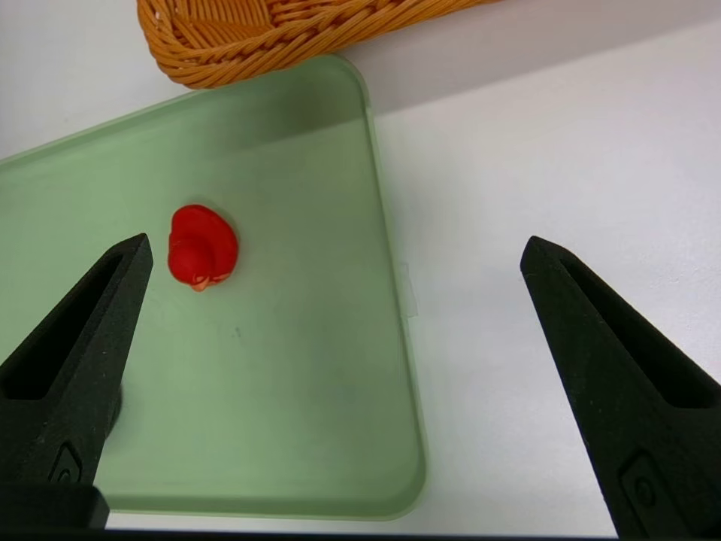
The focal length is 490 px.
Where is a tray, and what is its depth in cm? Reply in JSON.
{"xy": [259, 421], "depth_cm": 31.5}
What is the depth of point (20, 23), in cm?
38.2
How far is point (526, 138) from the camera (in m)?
0.25
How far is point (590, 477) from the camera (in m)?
0.25
